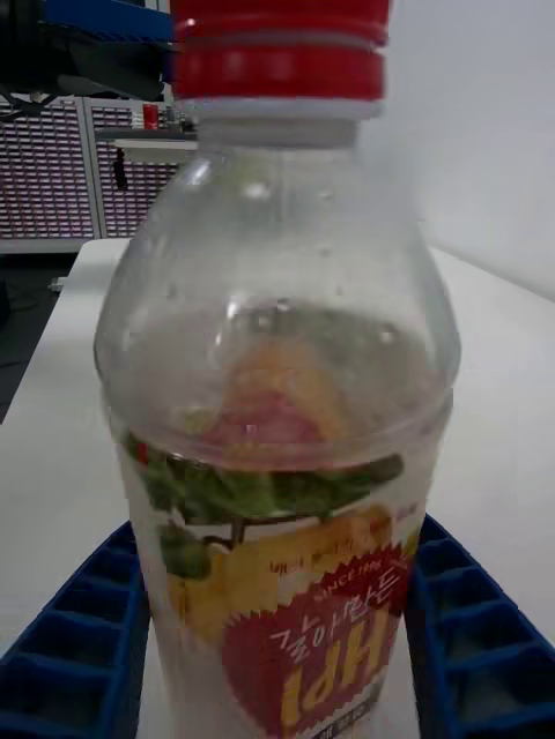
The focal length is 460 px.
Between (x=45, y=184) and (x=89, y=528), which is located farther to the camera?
(x=45, y=184)

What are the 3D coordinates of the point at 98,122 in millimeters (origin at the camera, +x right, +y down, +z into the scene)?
(-1049, -1512, 2712)

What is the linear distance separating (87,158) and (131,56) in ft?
9.429

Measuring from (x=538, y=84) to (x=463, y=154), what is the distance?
0.496ft

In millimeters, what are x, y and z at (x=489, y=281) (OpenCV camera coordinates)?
(306, -130, 637)

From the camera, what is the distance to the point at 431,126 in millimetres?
797

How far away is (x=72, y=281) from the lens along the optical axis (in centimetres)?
56.3

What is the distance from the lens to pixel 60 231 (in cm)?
301.0

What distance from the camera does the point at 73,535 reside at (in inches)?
8.76

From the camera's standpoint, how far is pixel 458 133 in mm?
731

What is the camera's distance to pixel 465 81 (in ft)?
2.306

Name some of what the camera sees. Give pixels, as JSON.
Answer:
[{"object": "bottle", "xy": [279, 381]}]

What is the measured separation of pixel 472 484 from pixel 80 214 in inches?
127.70

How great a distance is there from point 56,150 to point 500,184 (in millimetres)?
2916

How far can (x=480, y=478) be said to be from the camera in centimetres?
27.2

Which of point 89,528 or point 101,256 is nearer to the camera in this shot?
point 89,528

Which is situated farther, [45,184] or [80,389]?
[45,184]

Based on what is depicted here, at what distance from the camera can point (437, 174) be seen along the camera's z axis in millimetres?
794
